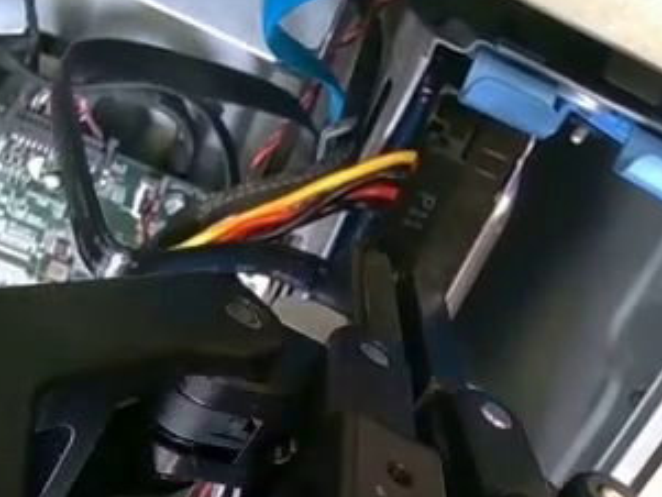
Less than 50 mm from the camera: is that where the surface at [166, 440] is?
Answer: Nope.
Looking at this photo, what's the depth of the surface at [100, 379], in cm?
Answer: 9.0 cm.
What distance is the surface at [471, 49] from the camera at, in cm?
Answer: 15.0 cm.
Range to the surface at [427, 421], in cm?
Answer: 12.0 cm.
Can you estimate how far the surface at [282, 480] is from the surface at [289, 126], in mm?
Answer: 205 mm.
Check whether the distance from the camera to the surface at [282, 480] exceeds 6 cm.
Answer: Yep.
